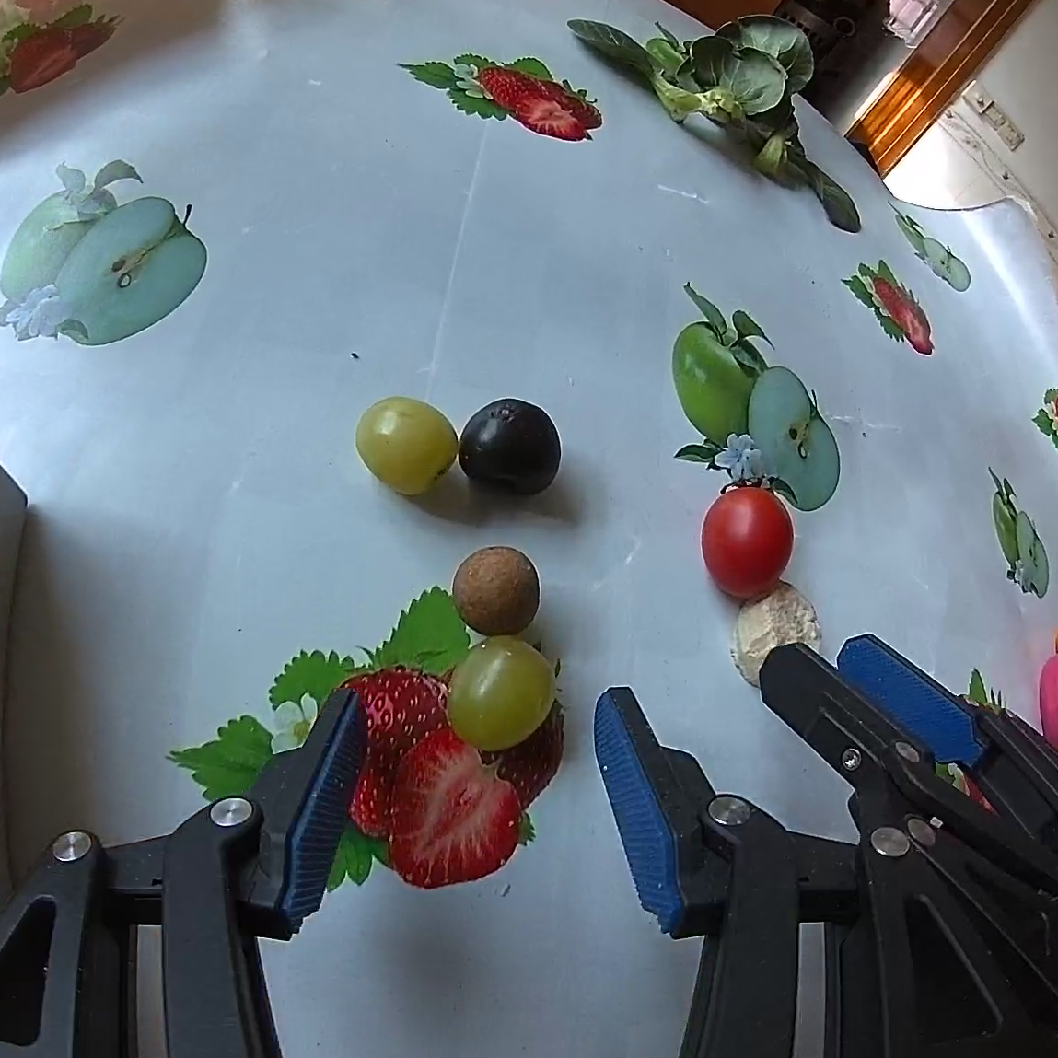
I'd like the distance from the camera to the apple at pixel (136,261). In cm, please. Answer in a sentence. Seen from the camera, the apple at pixel (136,261) lies at a depth of 15 cm.
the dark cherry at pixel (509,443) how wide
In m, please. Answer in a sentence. Side to side, the width of the dark cherry at pixel (509,443) is about 0.03 m.
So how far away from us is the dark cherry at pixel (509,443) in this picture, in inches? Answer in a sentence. The estimated depth of the dark cherry at pixel (509,443) from the camera is 6 in.
